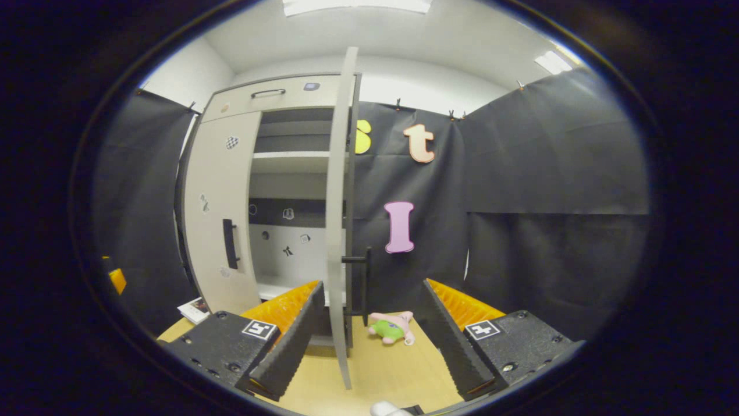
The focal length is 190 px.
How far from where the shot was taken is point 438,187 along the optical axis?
109.6 cm

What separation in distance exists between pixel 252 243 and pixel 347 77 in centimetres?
84.2

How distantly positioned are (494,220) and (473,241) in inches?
9.04

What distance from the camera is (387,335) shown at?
63.1 centimetres

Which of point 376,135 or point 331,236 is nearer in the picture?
point 331,236

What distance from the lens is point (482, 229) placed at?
953mm

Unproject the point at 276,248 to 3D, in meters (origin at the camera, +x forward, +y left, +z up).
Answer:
(0.754, 0.424, -0.207)

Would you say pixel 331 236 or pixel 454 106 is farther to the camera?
pixel 454 106

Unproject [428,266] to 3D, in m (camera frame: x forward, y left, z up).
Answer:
(1.072, -0.369, -0.415)

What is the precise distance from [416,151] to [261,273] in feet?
3.744

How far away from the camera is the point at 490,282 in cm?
83.5

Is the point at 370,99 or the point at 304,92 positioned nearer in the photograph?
the point at 304,92

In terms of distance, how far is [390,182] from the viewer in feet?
3.370

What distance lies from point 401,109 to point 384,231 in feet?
2.999

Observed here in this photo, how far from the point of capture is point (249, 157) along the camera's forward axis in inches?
15.90

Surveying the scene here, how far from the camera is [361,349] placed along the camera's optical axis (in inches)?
22.77

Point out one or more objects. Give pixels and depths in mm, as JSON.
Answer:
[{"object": "small plush toy", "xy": [391, 327], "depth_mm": 662}]

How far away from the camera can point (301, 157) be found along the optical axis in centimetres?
43.2
